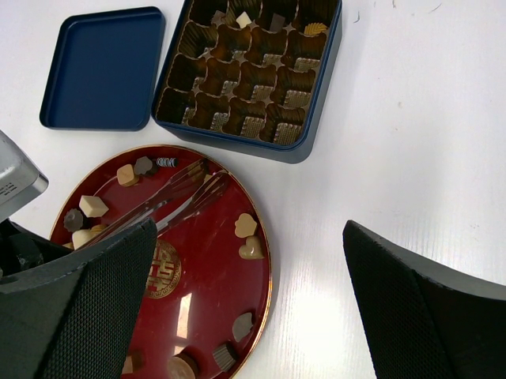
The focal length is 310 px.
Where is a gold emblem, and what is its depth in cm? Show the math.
Pixel: (164, 276)
Opposite edges: (158, 298), (172, 246)
Apparent size = √((172 - 158)² + (298 - 246)²) = 54 px
Actual size ≈ 6.4 cm
Depth = focal length × actual size / apparent size = 310 × 6.4 / 54 = 36.7 cm
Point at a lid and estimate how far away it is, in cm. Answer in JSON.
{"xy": [104, 66], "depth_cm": 46.3}
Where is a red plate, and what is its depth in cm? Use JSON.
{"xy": [202, 286], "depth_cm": 35.8}
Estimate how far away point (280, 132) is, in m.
0.362
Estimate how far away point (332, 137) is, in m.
0.352
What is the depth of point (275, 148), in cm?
31.4
